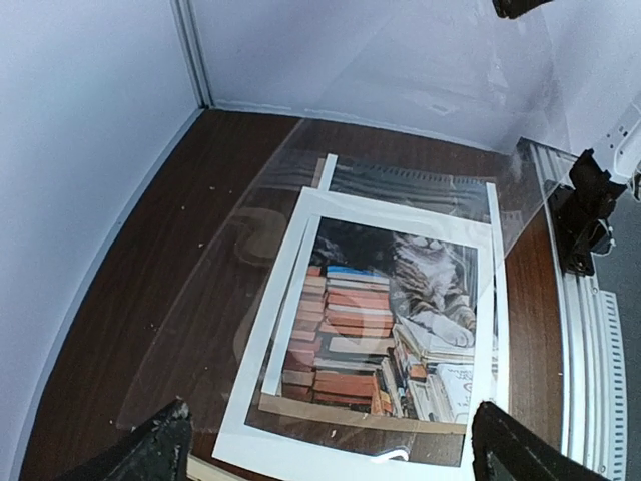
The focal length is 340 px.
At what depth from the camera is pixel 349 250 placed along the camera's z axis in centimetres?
46.6

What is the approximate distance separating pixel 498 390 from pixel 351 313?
0.212m

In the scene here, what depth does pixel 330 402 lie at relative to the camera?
357 millimetres

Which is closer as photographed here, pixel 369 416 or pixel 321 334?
pixel 369 416

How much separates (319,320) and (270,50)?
20.45 inches

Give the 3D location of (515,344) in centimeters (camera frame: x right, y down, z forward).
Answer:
(24.6, 12.4, 38.9)

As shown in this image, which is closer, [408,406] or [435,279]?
[408,406]

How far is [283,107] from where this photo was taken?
0.667m

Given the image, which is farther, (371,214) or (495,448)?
(371,214)

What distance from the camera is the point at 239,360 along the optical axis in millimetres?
383

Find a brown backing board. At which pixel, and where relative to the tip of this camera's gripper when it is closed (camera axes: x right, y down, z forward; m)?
(363, 420), offset (0.037, 0.138, 0.252)

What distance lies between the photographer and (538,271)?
0.449 meters

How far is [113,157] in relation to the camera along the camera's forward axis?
0.477 meters

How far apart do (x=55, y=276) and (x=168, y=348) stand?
221 mm

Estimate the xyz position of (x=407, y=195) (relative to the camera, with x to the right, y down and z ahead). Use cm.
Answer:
(12.3, -8.6, 52.0)

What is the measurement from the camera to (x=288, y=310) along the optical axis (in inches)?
16.45

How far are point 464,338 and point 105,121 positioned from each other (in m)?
0.621

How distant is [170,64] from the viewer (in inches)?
21.72
